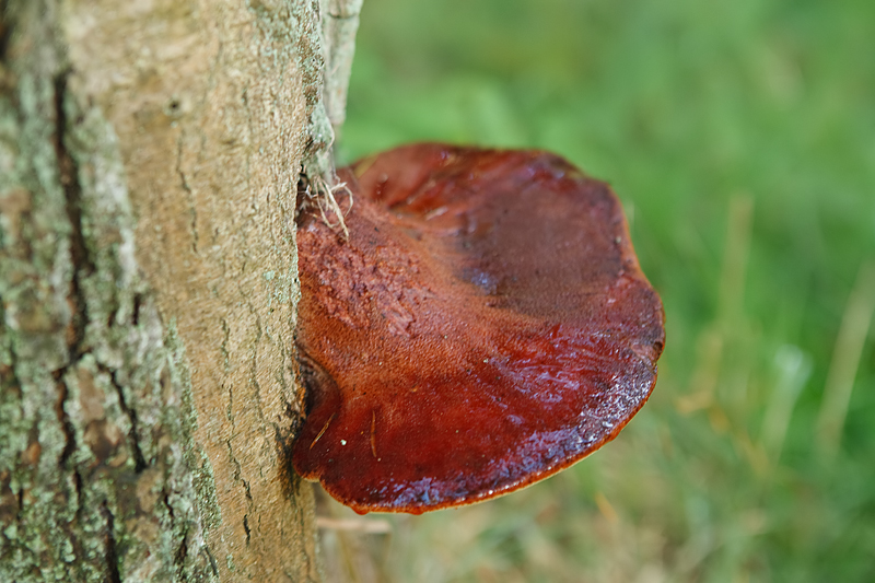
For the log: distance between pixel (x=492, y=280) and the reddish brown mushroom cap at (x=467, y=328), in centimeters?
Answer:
That's roughly 4.1 centimeters.
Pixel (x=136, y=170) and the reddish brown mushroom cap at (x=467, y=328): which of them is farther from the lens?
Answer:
That would be the reddish brown mushroom cap at (x=467, y=328).
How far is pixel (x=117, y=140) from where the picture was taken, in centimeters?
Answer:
It's roughly 27.8 centimeters from the lens.
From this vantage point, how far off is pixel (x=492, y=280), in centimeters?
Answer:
Close to 41.7 centimeters.
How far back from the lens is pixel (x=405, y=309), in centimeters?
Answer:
38.0 centimeters or so.
